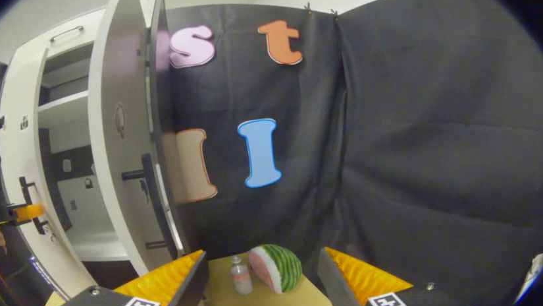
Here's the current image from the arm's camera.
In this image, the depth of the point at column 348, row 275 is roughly 9.7 cm.
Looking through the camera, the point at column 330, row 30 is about 83.4 cm away.
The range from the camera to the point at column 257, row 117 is 80.8 cm.
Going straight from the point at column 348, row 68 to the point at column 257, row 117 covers 48.9 cm.
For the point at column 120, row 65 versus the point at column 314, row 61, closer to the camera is the point at column 120, row 65.
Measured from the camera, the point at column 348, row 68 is 83.5 cm away.
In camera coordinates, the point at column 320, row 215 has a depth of 94.3 cm.
